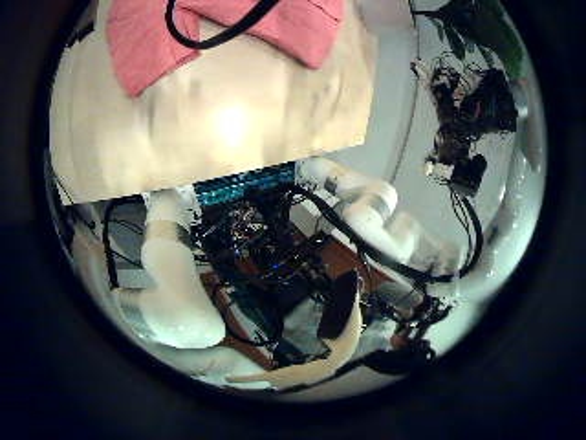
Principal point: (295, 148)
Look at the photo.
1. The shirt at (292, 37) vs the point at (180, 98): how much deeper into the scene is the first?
Roughly 2.5 inches.
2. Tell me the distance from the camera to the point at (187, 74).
Roughly 7.2 inches.
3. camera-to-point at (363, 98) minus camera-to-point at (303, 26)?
Roughly 11.4 inches.
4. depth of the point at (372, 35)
Roughly 18.5 inches.
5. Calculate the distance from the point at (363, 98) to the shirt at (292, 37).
Roughly 17.0 inches.
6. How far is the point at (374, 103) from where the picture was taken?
Roughly 38.7 inches.
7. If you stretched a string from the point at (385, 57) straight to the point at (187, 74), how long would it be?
Roughly 48.4 inches.
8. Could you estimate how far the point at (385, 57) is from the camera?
Roughly 32.3 inches.
